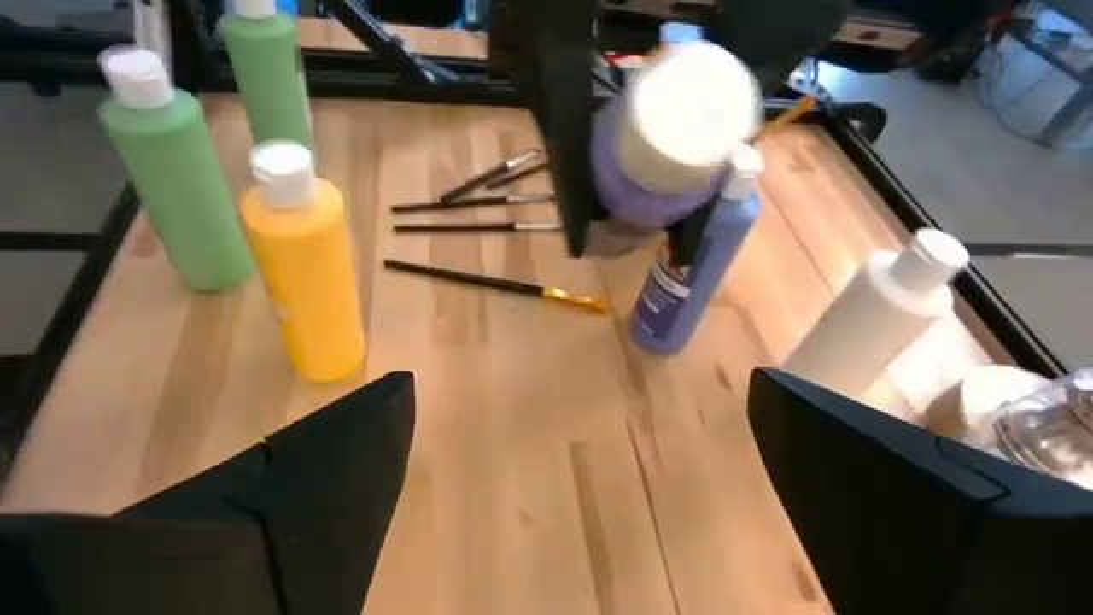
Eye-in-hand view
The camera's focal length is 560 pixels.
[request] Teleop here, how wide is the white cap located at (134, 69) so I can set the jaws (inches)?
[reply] 1.1
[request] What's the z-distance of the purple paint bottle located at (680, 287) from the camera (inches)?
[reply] 14.5
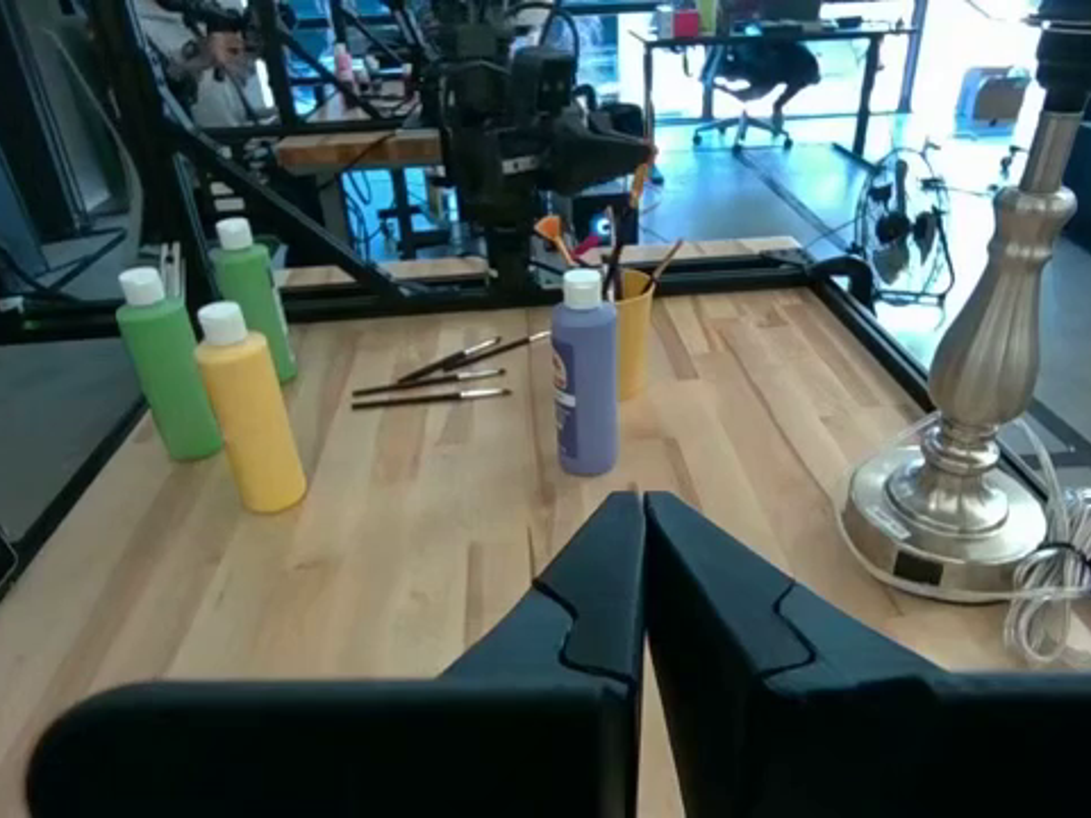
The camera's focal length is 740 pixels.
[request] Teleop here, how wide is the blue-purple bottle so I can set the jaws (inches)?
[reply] 1.8
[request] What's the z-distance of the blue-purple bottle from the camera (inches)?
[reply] 20.9
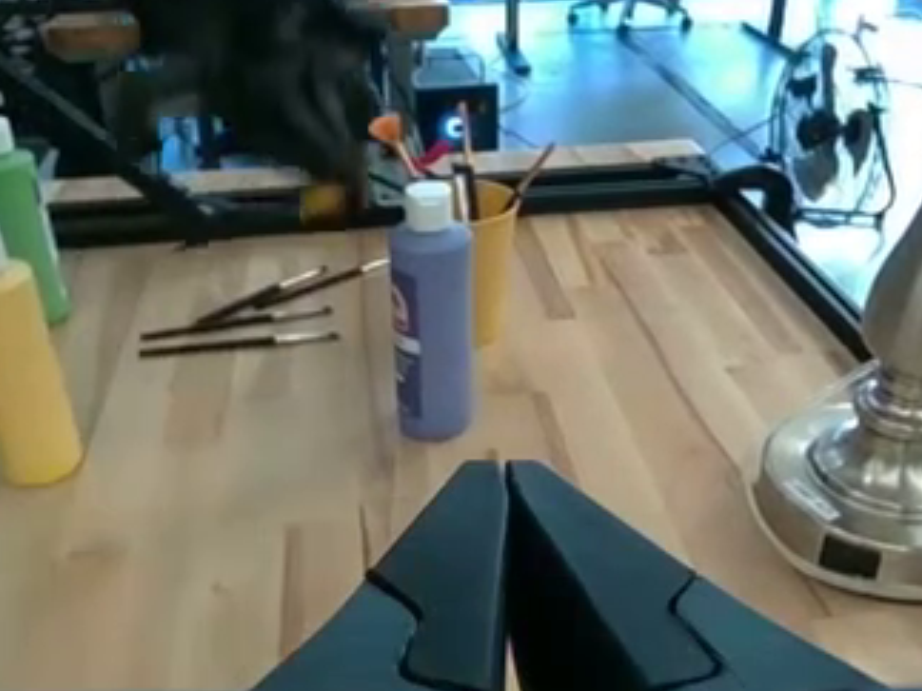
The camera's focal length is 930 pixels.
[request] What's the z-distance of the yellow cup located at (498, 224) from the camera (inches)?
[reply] 25.2
